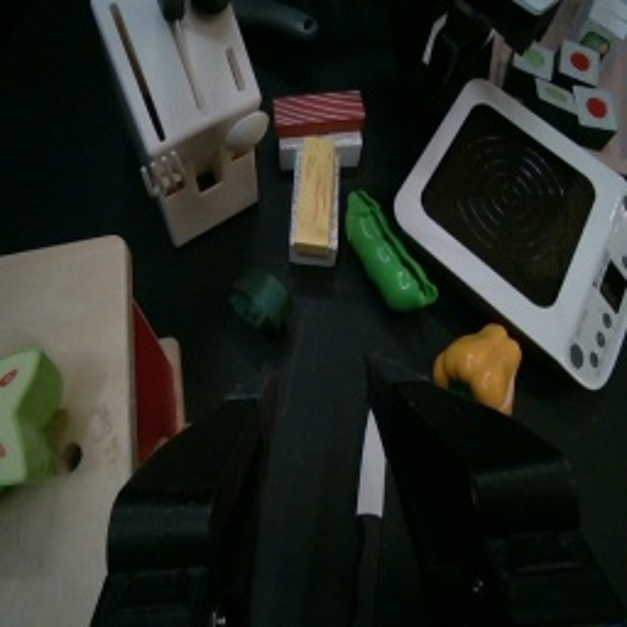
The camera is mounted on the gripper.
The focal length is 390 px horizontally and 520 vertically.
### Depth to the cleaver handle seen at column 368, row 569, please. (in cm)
approx. 23.8 centimeters

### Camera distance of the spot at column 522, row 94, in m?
approx. 0.376 meters

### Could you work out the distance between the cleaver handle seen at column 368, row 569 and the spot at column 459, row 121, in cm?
approx. 27.5 centimeters

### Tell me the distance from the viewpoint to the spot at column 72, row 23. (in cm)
approx. 37.0 centimeters

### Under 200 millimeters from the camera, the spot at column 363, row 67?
no

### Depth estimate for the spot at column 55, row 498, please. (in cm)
approx. 13.9 centimeters

